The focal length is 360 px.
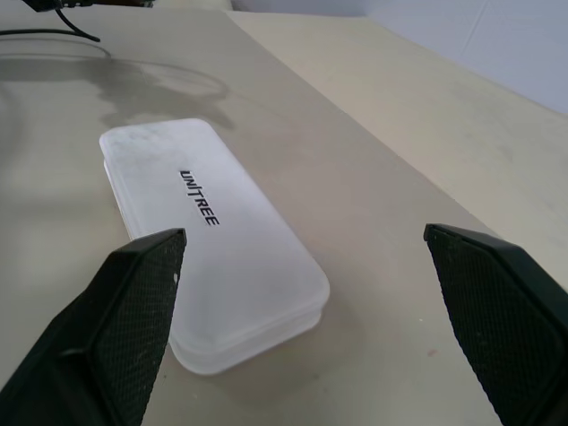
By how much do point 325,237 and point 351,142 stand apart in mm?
145

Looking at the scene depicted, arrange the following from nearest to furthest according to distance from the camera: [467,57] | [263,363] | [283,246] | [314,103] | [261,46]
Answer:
1. [263,363]
2. [283,246]
3. [314,103]
4. [261,46]
5. [467,57]

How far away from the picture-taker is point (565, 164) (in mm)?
388

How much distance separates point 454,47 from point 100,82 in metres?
0.57

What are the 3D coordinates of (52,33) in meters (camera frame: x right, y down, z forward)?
(-0.277, -0.215, 0.411)

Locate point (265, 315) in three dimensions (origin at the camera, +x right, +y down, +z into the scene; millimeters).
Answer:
(-9, 48, 165)

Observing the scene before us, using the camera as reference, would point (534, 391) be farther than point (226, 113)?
No

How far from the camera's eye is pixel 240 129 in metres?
0.32

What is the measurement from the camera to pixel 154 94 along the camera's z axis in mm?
347

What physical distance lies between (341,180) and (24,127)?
0.26 meters

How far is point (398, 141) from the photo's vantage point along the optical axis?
360 mm

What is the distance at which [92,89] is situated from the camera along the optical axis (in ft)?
1.10

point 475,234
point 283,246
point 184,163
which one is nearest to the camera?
point 475,234

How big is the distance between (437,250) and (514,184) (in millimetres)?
301

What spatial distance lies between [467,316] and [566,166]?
41.3cm

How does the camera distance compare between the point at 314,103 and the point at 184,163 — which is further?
the point at 314,103

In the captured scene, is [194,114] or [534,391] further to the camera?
[194,114]

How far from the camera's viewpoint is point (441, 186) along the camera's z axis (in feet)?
1.02

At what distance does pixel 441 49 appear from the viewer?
2.063 ft

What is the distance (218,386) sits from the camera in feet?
0.50

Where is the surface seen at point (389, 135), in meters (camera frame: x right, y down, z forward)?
(0.109, -0.080, 0.365)

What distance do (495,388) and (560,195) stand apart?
34.7 centimetres

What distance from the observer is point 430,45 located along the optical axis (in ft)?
2.11
